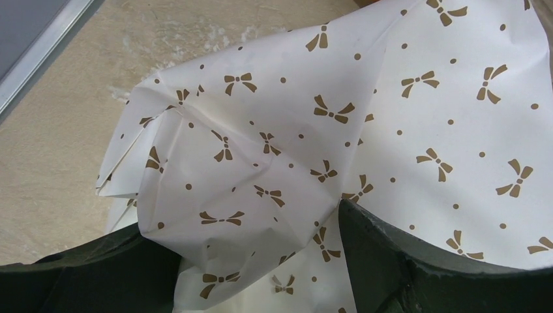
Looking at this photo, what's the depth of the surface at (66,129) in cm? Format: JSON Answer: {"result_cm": 16.7}
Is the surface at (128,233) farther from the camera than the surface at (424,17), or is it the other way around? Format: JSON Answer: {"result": "surface at (424,17)"}
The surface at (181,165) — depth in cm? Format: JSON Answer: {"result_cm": 11.9}
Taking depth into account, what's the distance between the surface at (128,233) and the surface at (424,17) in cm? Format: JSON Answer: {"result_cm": 17.3}
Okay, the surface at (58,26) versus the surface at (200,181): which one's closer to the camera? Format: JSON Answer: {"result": "surface at (200,181)"}
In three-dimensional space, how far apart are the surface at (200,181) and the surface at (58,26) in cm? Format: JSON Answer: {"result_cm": 15.4}
